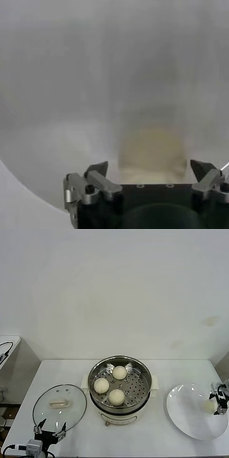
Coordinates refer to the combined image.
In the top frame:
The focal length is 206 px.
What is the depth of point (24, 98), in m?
0.216
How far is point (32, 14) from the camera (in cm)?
20.4
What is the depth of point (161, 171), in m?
0.250
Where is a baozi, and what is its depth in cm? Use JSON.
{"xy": [152, 150], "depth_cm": 24.6}
